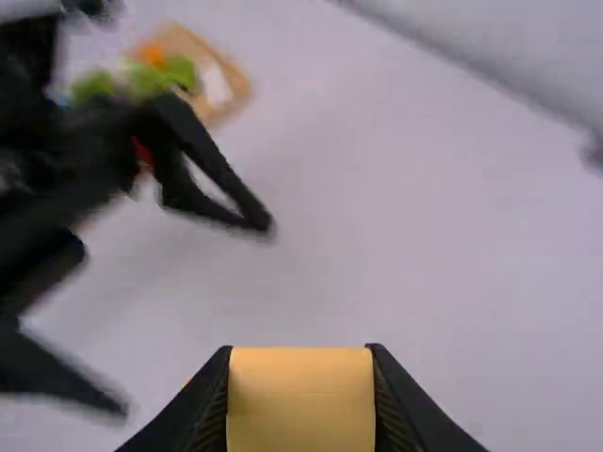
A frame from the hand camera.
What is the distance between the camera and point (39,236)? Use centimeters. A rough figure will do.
~16 centimeters.

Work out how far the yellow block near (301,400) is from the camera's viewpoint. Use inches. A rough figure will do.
~3 inches.

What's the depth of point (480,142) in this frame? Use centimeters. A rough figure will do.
~36 centimeters.

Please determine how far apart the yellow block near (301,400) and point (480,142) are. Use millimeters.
~355 millimeters.

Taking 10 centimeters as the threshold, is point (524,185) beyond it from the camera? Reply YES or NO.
YES.

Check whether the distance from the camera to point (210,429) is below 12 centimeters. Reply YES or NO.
YES.

